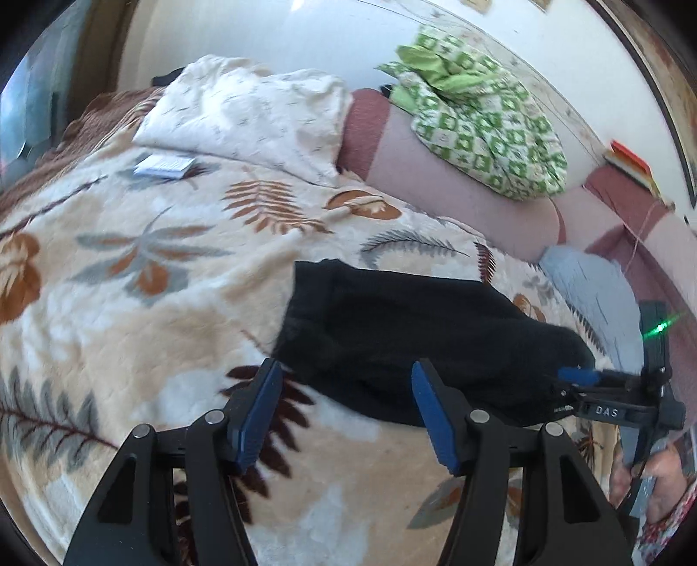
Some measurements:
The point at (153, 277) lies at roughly 18.3 centimeters from the camera.
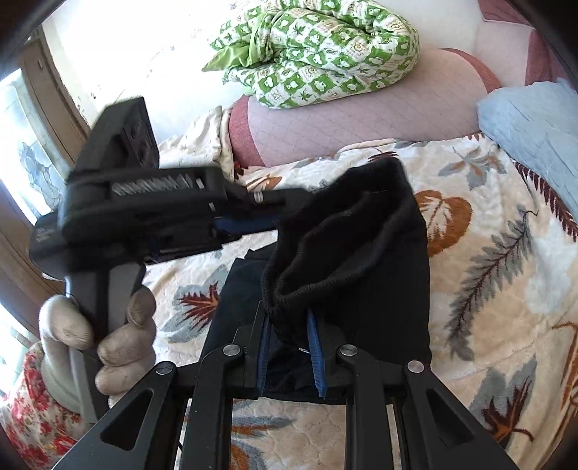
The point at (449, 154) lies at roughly 30.8 centimeters from the camera.
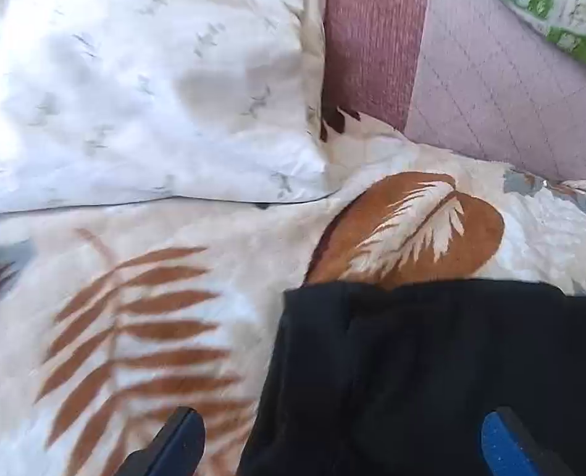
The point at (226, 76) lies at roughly 21.5 centimeters from the camera.
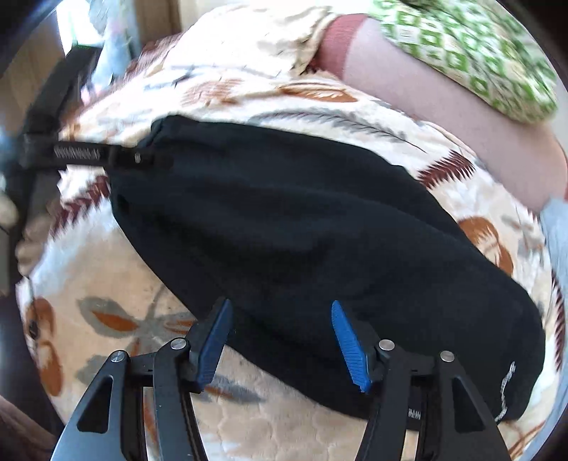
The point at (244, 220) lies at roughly 15.5 centimeters from the camera.
